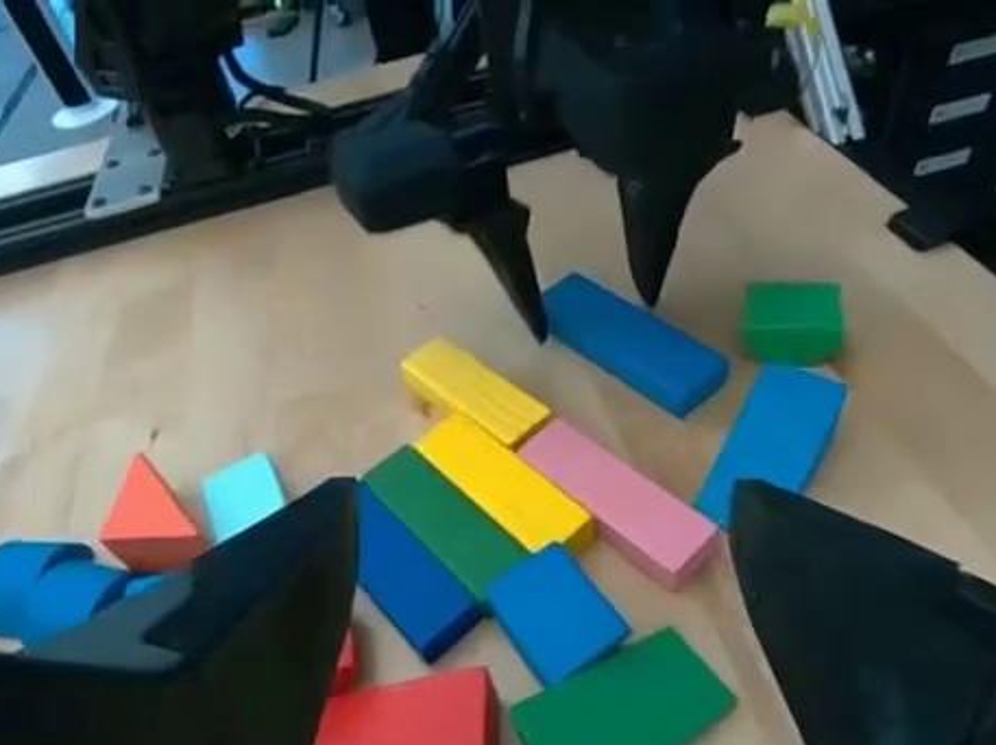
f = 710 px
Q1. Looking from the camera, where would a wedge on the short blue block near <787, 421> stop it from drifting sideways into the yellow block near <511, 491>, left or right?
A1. Left

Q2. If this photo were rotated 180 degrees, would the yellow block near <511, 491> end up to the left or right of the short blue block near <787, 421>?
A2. Right

